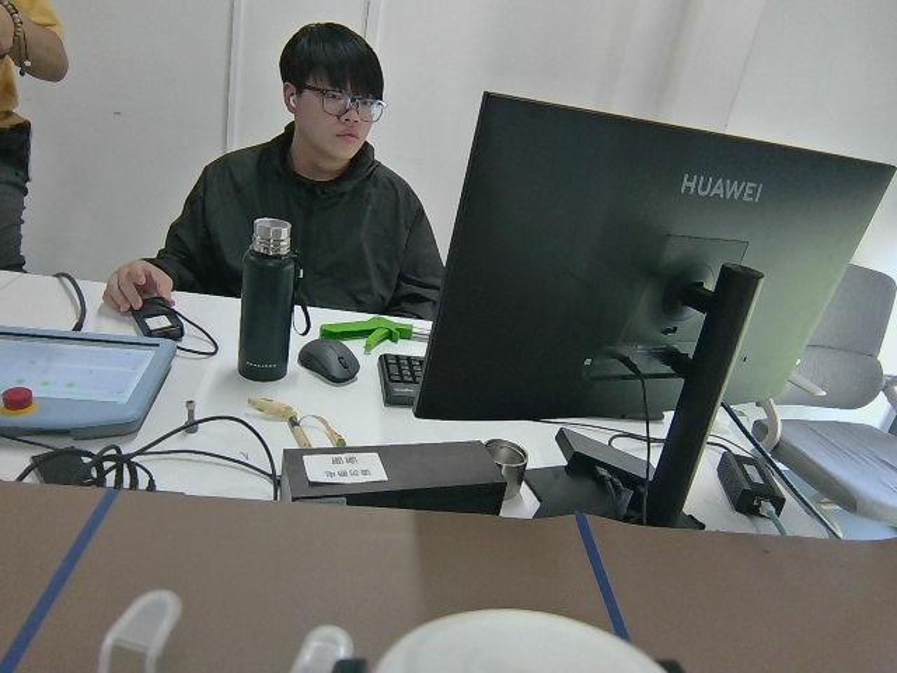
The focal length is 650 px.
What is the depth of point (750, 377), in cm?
80.6
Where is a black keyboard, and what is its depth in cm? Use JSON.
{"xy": [400, 370], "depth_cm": 99.3}
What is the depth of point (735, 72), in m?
1.698
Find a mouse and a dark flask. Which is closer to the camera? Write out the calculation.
Mouse: pixel (328, 358), depth ≈ 97.3 cm
Dark flask: pixel (269, 267), depth ≈ 86.5 cm
Comparison: 86.5 < 97.3
Closer to the camera: dark flask
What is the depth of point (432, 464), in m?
0.700
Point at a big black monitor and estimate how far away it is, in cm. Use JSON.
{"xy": [603, 223], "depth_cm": 60.2}
